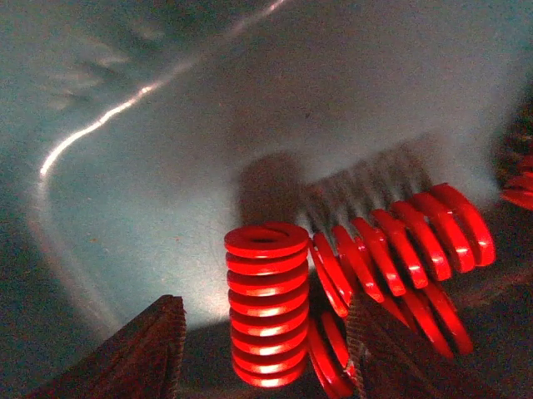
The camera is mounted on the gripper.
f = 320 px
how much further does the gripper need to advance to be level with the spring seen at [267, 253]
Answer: 1.2 centimetres
